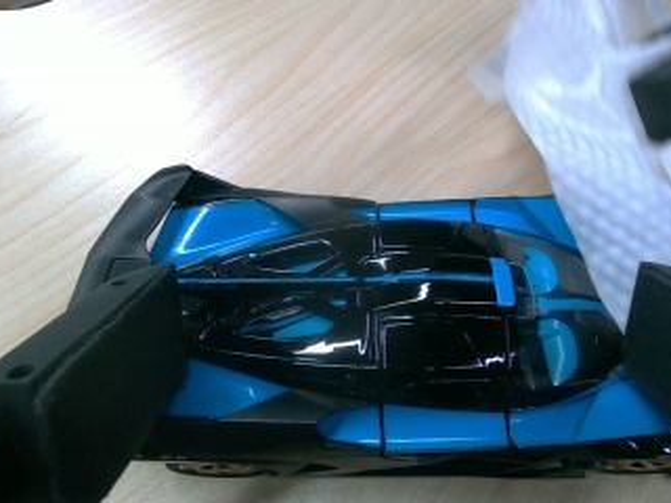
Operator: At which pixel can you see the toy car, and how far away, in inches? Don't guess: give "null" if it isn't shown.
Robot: [386, 336], 4 inches
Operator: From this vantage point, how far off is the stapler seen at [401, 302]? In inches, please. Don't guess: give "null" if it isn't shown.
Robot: null
